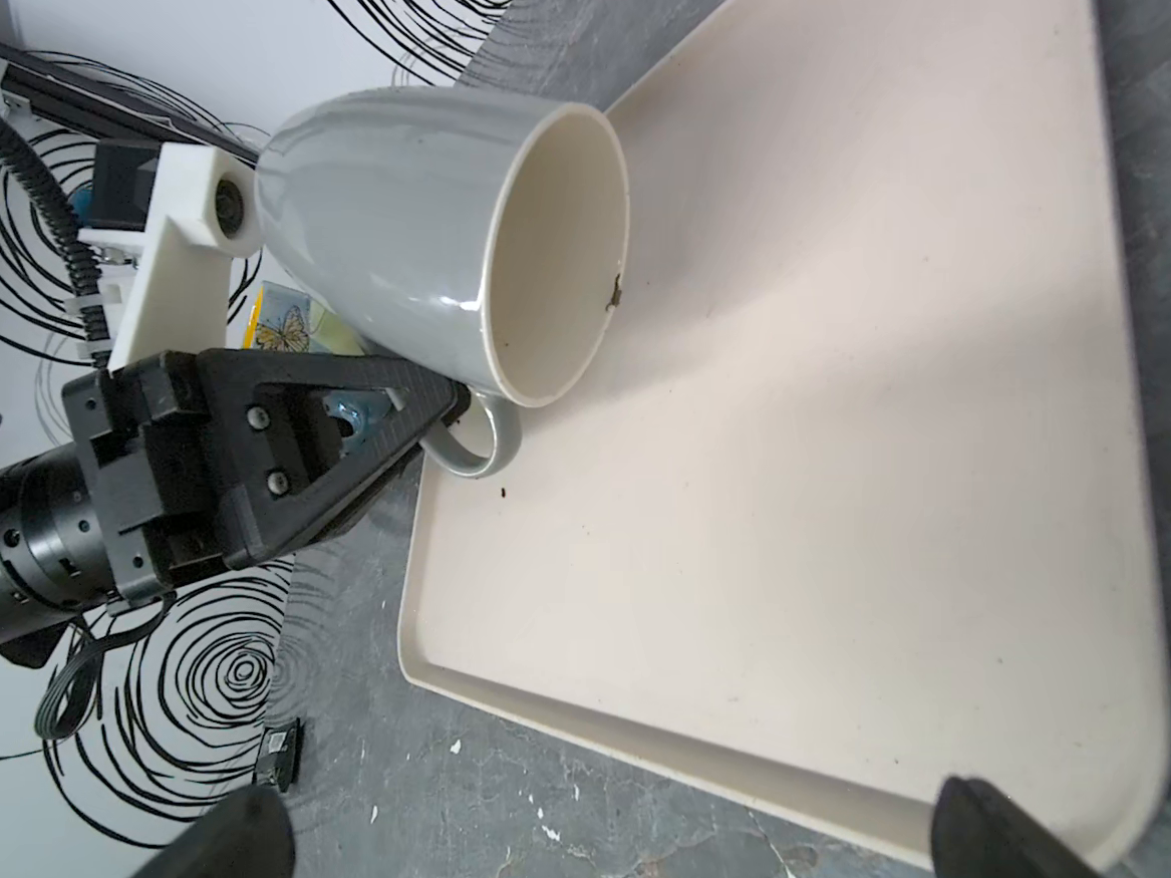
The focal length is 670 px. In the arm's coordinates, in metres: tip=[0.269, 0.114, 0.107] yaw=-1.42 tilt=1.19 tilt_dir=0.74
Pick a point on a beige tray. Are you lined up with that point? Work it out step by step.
Beige tray: at (801, 574)
Where the gripper would land if it went straight down: (977, 796)
Gap right in the picture: about -0.041 m
Gap up in the picture: about 0.053 m
Picture right, in the arm's axes = (cos(yaw), sin(yaw)) = (cos(-1.42), sin(-1.42)) = (0.150, -0.989)
Picture up, in the arm's axes = (-sin(yaw), cos(yaw)) = (0.989, 0.150)
Move = gap right * picture right + gap up * picture up = -0.041 * (0.150, -0.989) + 0.053 * (0.989, 0.150) = (0.046, 0.048) m
Goal = tip + move = (0.269, 0.114) + (0.046, 0.048) = (0.315, 0.162) m
Length of the move = sqrt(0.046^2 + 0.048^2) = 0.066 m
Lined up (within 0.02 m)? 0.066 >= 0.02, so no
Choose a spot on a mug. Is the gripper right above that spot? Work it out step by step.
Mug: at (440, 202)
Where the gripper would land if it went straight down: (977, 796)
Gap right in the picture: about -0.050 m
Gap up in the picture: about 0.127 m
Picture right, in the arm's axes = (cos(yaw), sin(yaw)) = (cos(-1.42), sin(-1.42)) = (0.150, -0.989)
Picture up, in the arm's axes = (-sin(yaw), cos(yaw)) = (0.989, 0.150)
Move = gap right * picture right + gap up * picture up = -0.050 * (0.150, -0.989) + 0.127 * (0.989, 0.150) = (0.118, 0.069) m
Goal = tip + move = (0.269, 0.114) + (0.118, 0.069) = (0.387, 0.183) m
Length of the move = sqrt(0.118^2 + 0.069^2) = 0.137 m
Lined up (within 0.02 m)? 0.137 >= 0.02, so no
